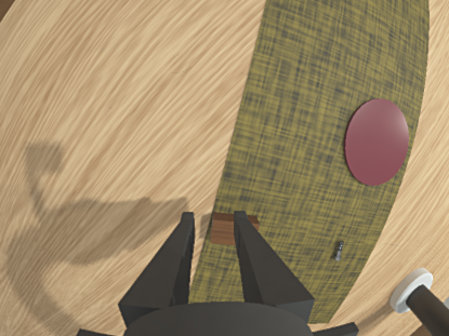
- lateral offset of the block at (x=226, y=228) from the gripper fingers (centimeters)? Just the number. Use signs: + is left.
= -1.2
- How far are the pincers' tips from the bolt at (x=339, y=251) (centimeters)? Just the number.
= 18.2
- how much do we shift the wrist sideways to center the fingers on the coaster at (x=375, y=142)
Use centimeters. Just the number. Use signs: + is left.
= -17.9
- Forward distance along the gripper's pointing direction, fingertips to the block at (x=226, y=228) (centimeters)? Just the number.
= 5.2
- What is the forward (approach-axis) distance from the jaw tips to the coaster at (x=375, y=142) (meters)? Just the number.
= 0.069
